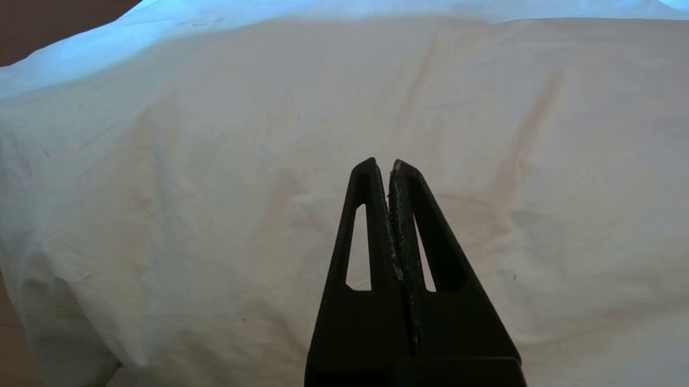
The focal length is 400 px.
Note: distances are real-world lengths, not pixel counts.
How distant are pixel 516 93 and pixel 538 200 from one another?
0.102m

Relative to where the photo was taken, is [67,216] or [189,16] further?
[189,16]

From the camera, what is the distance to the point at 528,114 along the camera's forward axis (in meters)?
0.318

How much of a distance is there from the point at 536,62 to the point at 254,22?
0.909 ft

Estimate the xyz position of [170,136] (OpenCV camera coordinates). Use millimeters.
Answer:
(-140, -46, 323)

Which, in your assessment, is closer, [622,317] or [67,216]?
[622,317]

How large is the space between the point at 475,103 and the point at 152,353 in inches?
13.43

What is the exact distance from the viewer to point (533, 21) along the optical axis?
416 mm

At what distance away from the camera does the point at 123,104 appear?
0.342 meters

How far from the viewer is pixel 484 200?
29.0 cm

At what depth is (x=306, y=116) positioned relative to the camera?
0.322 metres

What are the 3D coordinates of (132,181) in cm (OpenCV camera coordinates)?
(-17.0, -0.9, 32.2)

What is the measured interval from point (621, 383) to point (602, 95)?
0.729ft

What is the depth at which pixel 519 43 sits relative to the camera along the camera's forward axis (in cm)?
37.6

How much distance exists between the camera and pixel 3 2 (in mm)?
997

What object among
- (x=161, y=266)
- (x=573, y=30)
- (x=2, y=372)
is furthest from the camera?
(x=2, y=372)

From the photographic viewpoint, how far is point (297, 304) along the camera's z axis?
299 millimetres

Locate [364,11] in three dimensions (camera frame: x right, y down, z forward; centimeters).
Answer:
(2.2, -19.4, 41.8)

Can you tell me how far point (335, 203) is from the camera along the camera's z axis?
11.58 inches

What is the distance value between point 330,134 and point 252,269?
11.9 cm

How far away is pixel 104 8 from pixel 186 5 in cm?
112.5

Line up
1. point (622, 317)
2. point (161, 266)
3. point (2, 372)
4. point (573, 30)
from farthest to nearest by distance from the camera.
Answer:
point (2, 372), point (573, 30), point (161, 266), point (622, 317)

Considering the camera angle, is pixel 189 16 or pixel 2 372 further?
pixel 2 372
